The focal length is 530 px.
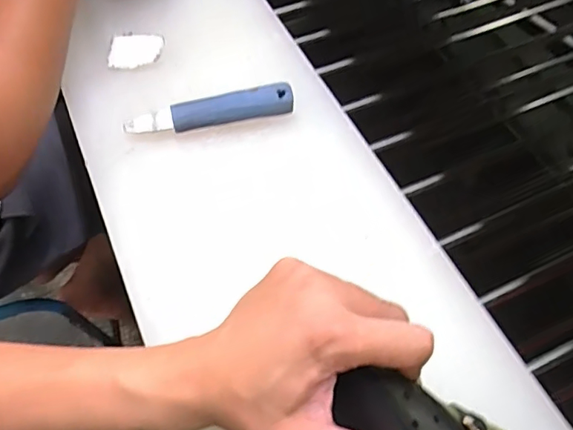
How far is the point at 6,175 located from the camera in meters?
0.45

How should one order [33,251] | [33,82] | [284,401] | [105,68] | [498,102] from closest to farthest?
[284,401], [33,82], [105,68], [33,251], [498,102]

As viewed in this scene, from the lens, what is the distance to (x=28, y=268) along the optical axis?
65.3 centimetres

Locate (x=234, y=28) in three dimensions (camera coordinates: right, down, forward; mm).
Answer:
(-57, -202, 572)

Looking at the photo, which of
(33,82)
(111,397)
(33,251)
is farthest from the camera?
(33,251)

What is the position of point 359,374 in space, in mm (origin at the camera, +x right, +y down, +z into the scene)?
(39, 86, 283)

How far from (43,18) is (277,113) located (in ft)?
0.75

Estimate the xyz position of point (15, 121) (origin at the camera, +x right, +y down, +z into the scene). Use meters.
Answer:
(-0.231, -0.080, 0.450)

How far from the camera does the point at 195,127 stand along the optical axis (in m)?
0.49

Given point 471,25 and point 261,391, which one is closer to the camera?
point 261,391

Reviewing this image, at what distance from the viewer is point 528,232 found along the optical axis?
0.74 meters

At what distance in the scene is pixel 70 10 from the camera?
1.665 ft

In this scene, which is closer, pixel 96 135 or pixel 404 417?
pixel 404 417

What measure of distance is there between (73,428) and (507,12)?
996 mm

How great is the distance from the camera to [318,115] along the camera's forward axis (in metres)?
0.50

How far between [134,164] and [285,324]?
0.29 meters

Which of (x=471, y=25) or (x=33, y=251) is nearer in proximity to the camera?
(x=33, y=251)

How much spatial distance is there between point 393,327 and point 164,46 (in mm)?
413

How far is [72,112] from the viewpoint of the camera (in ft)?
1.63

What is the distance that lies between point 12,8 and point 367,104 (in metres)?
0.36

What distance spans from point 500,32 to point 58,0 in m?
0.79

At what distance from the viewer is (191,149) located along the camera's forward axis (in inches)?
19.85

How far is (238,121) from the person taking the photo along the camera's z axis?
49.7 cm
